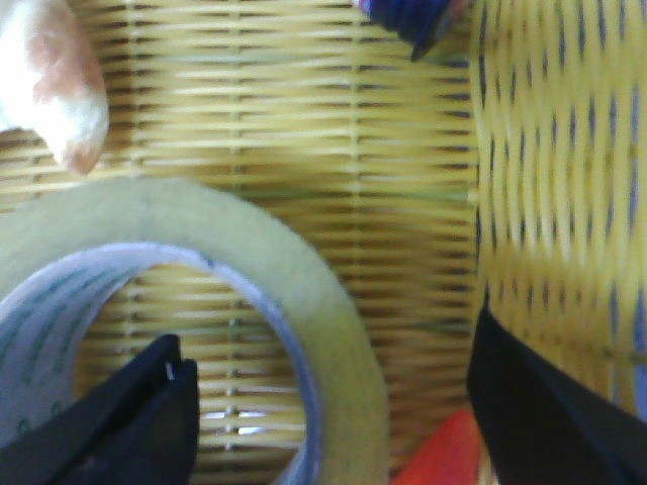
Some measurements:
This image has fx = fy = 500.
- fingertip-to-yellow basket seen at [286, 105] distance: 3 inches.
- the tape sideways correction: Left 2 inches.
